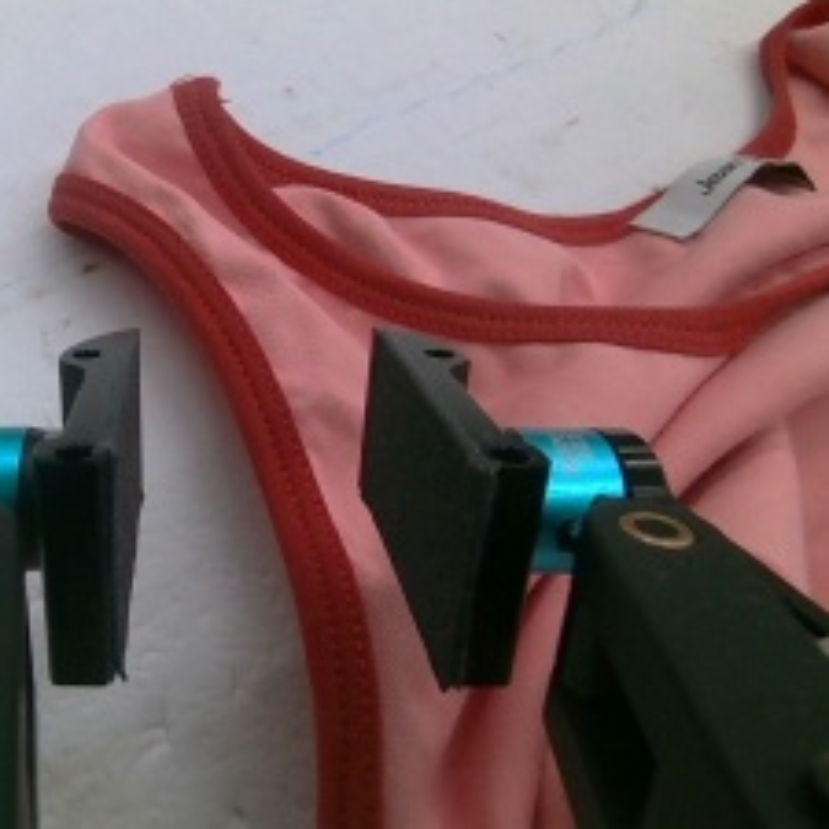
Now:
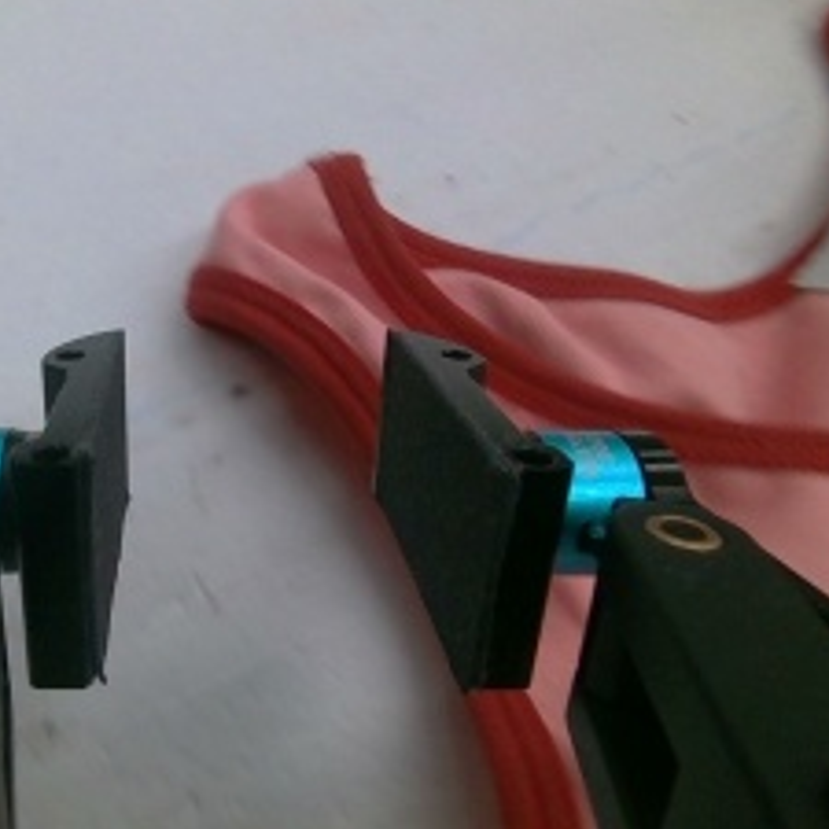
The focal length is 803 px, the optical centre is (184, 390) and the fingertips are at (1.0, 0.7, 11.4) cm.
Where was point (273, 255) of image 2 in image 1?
[125, 165]
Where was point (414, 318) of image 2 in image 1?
[257, 225]
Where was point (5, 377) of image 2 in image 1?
out of view
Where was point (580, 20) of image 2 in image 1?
out of view
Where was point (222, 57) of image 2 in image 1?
out of view
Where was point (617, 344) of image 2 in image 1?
[445, 250]
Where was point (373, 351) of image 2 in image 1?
[206, 246]
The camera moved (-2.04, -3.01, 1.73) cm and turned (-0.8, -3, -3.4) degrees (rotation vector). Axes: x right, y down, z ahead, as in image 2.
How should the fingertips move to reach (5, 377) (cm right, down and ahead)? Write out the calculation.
In image 1: out of view, so can't triangulate
Estimated depth ≈ 15.3 cm
Right of the camera = (x - centre x) · depth / focal length = (5 - 184) · 15.3 / 803 = -3.4 cm
Down from the camera = (y - centre y) · depth / focal length = (377 - 390) · 15.3 / 803 = -0.2 cm
Offset = (right, down, depth) - fingertips = (-3.4, -0.2, 15.3) - (1.0, 0.7, 11.4) = (-4.4, -0.9, 3.9) cm
Between the fingers? no
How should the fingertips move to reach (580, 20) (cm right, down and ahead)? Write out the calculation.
In image 1: out of view, so can't triangulate
Estimated depth ≈ 23.6 cm
Right of the camera ≈ 11.8 cm
Down from the camera ≈ -11.0 cm
Offset = (right, down, depth) - fingertips = (11.8, -11.0, 23.6) - (1.0, 0.7, 11.4) = (10.8, -11.7, 12.2) cm
Between the fingers? no
